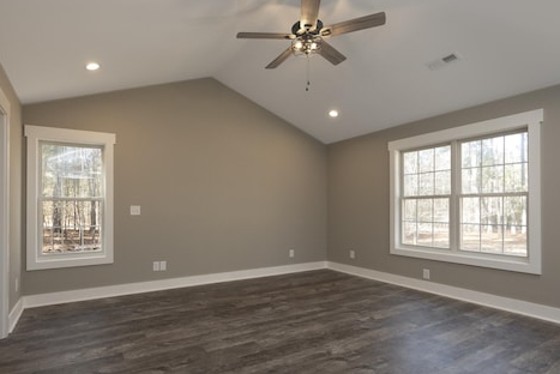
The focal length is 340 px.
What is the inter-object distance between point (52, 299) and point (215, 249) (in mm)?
2213

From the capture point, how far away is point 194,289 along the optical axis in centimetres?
461

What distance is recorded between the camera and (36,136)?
12.2 feet

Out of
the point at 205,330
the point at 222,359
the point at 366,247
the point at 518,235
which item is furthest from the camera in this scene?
the point at 366,247

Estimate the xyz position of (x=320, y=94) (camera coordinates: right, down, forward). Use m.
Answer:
(0.56, -1.34, 4.95)

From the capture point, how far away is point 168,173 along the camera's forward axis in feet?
15.4

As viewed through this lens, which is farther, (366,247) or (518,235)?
(366,247)

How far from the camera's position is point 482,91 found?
4123 mm

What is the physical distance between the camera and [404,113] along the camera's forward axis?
493 cm

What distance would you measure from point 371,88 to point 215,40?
2107 millimetres

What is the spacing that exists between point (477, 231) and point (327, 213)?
2.49 m

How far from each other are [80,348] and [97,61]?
8.71 feet

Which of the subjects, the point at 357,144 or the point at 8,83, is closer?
the point at 8,83

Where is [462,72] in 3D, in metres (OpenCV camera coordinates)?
(1.95, -1.24, 3.89)

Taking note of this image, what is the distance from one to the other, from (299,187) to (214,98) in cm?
215

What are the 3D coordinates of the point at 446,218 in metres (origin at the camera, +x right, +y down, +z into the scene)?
(2.26, 0.44, 4.87)

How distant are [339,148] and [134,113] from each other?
3557 millimetres

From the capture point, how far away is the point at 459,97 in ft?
14.2

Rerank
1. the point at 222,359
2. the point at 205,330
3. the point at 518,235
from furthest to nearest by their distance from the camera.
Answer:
the point at 518,235, the point at 205,330, the point at 222,359

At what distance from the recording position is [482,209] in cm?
449

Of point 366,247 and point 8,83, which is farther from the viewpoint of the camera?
point 366,247

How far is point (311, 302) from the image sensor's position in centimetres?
415

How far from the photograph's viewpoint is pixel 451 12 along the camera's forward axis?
3108 millimetres
